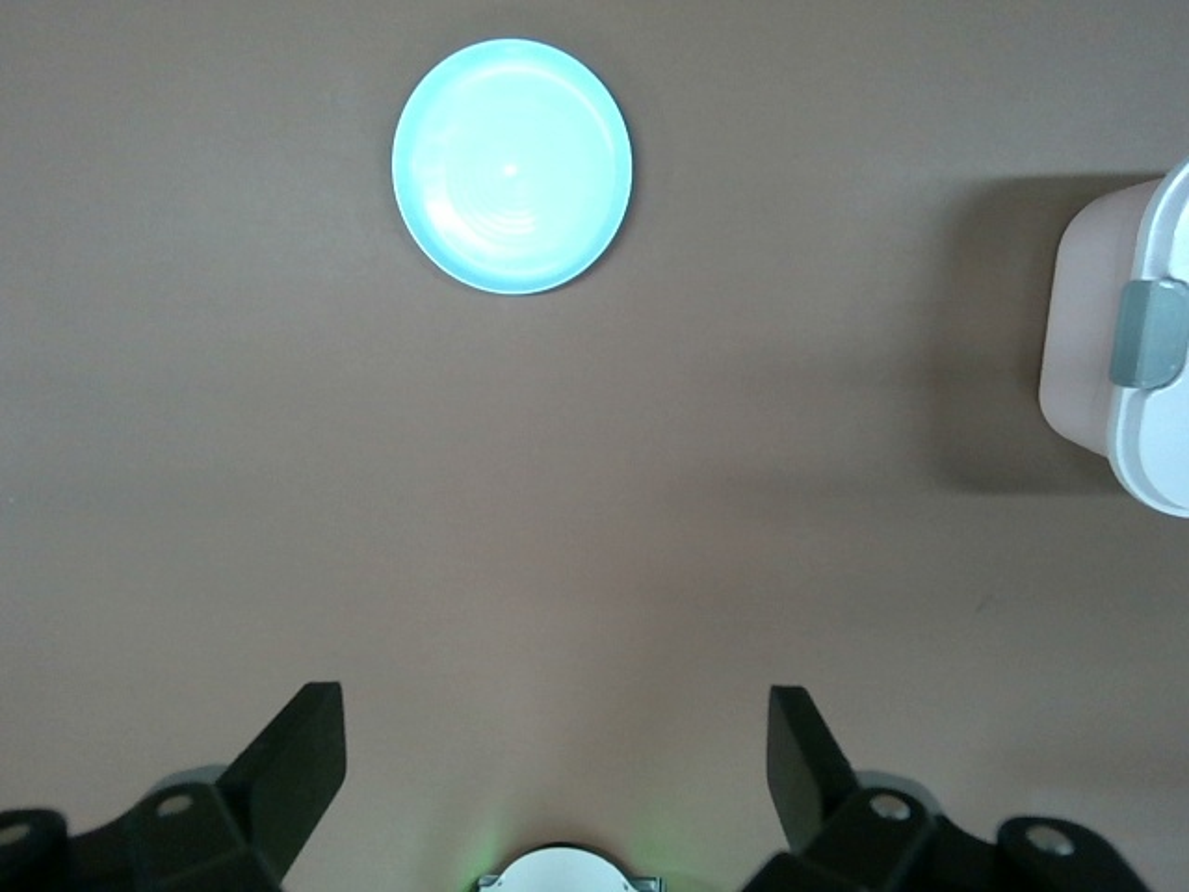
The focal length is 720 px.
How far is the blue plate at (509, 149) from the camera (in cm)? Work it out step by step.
Real size ≈ 18.4 cm
Edges: (511, 39), (511, 292)
Apparent size = 292 - 39 = 253 px
Depth = focal length × real size / apparent size = 720 × 18.4 / 253 = 52.4 cm
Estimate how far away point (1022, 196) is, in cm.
55.8
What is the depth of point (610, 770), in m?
0.691
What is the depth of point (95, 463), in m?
0.632
